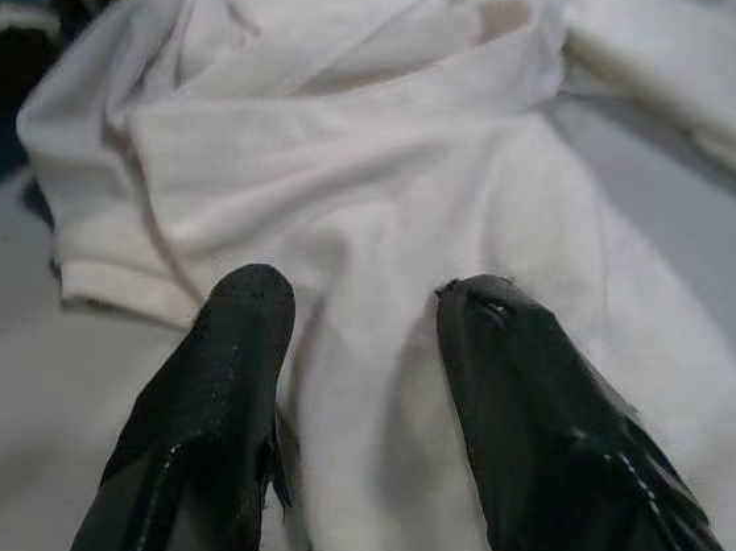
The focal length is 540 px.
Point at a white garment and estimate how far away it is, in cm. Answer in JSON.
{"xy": [220, 128], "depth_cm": 12.5}
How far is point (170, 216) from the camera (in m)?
0.123
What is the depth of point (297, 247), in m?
0.120
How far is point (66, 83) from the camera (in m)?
0.115
